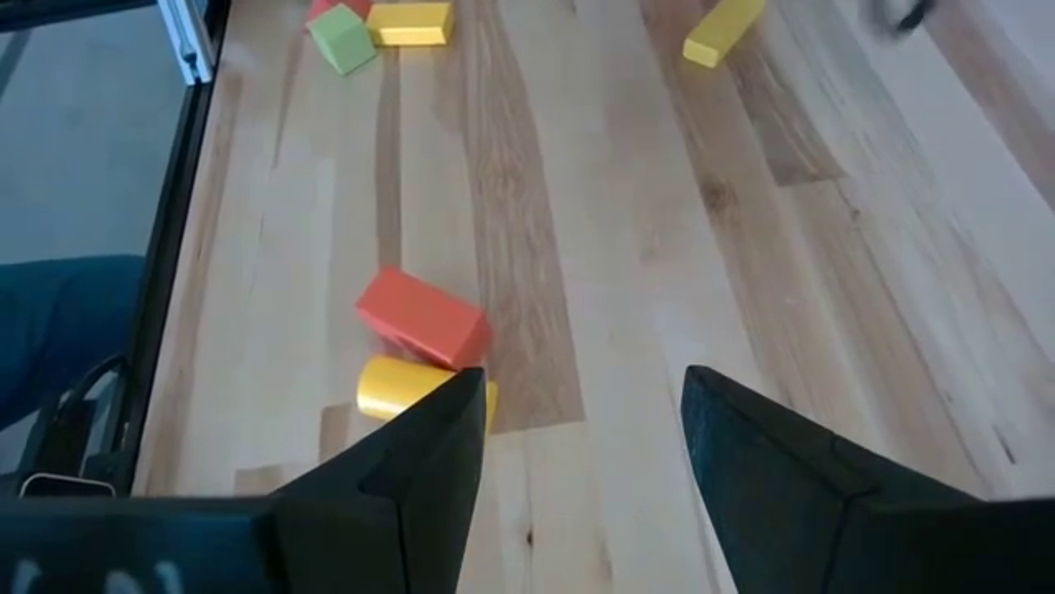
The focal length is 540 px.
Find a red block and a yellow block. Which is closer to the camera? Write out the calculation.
Red block: pixel (412, 312), depth: about 26.3 cm
Yellow block: pixel (401, 23), depth: about 38.3 cm
Compare the depths: 26.3 < 38.3
Closer: red block
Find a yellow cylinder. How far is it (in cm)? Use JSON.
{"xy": [398, 381], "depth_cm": 25.1}
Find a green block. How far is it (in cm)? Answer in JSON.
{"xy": [338, 30], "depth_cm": 37.3}
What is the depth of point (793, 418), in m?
0.081
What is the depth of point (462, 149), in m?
0.346
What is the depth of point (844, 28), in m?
0.358
